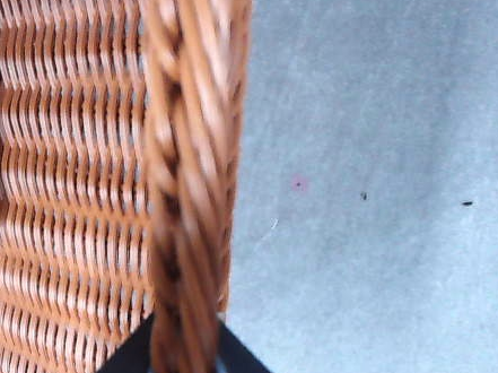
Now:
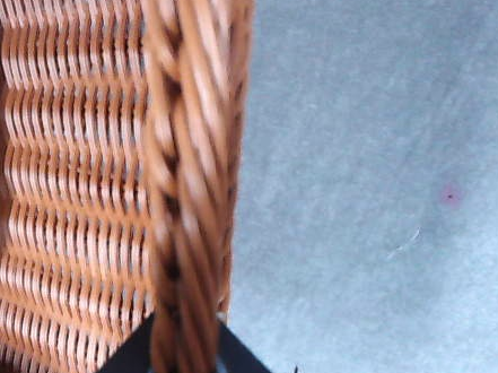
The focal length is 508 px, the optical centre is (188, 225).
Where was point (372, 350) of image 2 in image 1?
[256, 336]
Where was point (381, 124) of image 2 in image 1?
hidden
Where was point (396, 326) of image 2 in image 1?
[273, 310]
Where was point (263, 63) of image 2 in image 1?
hidden
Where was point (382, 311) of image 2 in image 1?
[258, 298]
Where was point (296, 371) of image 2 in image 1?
hidden
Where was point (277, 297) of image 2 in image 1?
hidden
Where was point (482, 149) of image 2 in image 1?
[318, 137]
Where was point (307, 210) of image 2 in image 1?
hidden
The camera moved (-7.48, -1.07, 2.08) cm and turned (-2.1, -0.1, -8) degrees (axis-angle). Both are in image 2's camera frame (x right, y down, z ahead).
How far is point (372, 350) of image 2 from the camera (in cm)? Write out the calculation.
In image 1: (256, 336)
Lens distortion: small
Corrected for the turn = (256, 336) rotated by (2.1, 0.1, 8) degrees = (242, 325)
Parallax in x = 242 - 372 = -130 px
Pixels from centre = 242 - 188 = 54 px
Depth = (focal length * move right - pixels from centre * move ahead) / parallax = (508 * (-7.48) - 54 * 2.08) / (-130) = (-3799.84 - 112.32) / (-130) = -3912.16 / (-130) = 30.1 cm
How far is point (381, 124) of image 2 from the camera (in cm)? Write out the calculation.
In image 1: hidden, so can't triangulate
Depth by eye: about 28.9 cm
